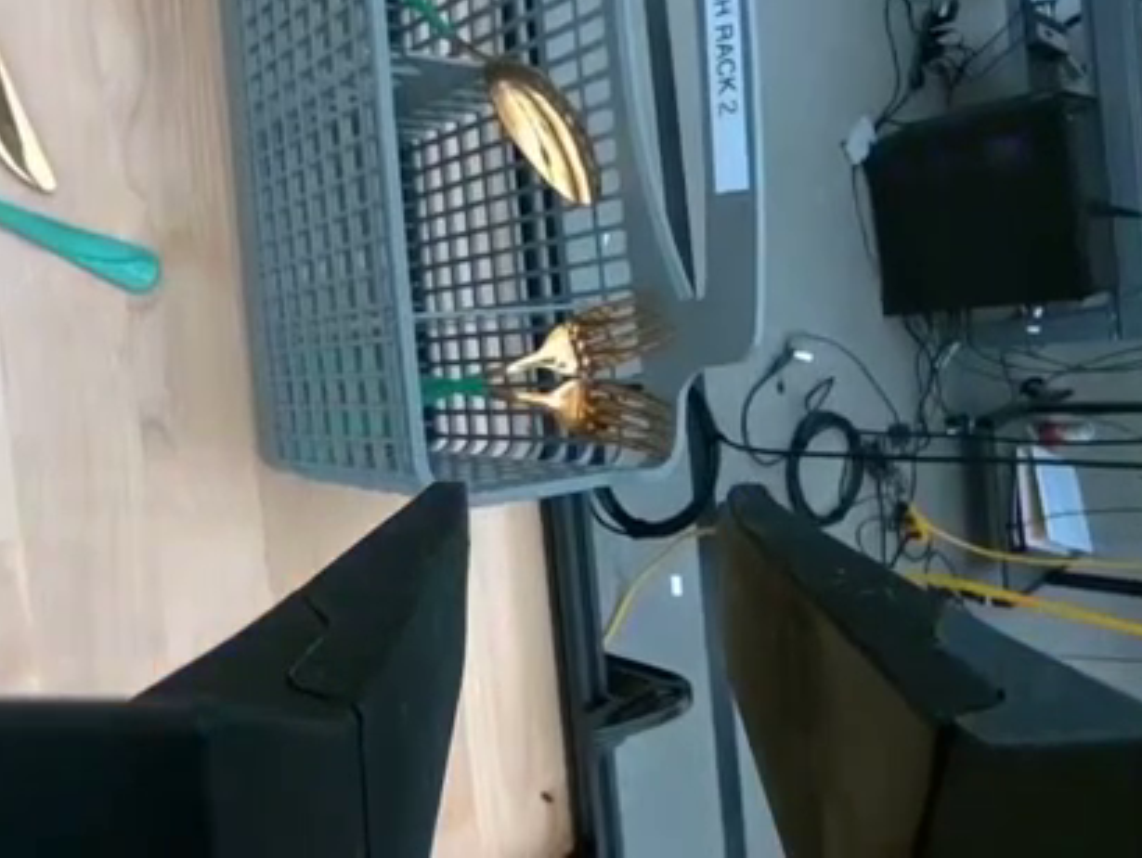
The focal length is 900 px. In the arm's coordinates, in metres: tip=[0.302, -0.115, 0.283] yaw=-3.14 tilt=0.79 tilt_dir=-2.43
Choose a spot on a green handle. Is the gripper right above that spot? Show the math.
Green handle: pixel (110, 257)
Where the gripper would land: (65, 480)
Error right in the picture ≈ 0.010 m
Error up in the picture ≈ 0.088 m
Picture right, in the arm's axes = (cos(yaw), sin(yaw)) = (cos(-3.14), sin(-3.14)) = (-1.000, -0.002)
Picture up, in the arm's axes = (-sin(yaw), cos(yaw)) = (0.002, -1.000)
Move = error right × picture right + error up × picture up = 0.010 × (-1.000, -0.002) + 0.088 × (0.002, -1.000) = (-0.010, -0.088) m
Target = tip + move = (0.302, -0.115) + (-0.010, -0.088) = (0.292, -0.203) m
Length of the move = √((-0.010)² + (-0.088)²) = 0.089 m
Lined up (within 0.02 m)? 0.089 ≥ 0.02, so no
